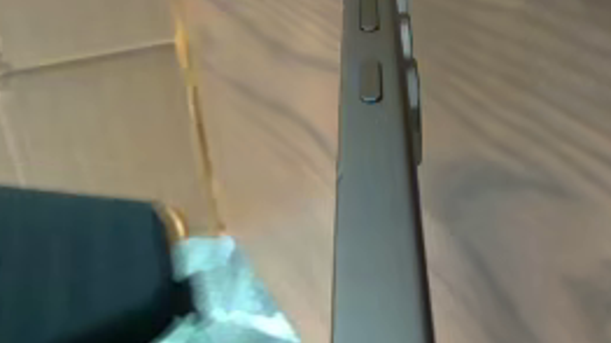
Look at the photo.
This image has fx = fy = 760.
From the viewpoint of this photo, the point at (299, 260) is 54.7 cm away.
The z-distance from the camera to the point at (399, 138) is 10.4 cm.
Comparing how far the point at (201, 269) and the point at (507, 8) are from the camera, the farther is the point at (201, 269).
The camera sees the point at (416, 19) at a depth of 29.0 cm.
Between the point at (432, 215) and the point at (127, 85), the one closer to the camera is the point at (432, 215).
The vector from the point at (127, 85) to the point at (432, 215) has a length of 49.0 cm.
The vector from the point at (299, 260) to the point at (416, 19) has a length of 28.9 cm.
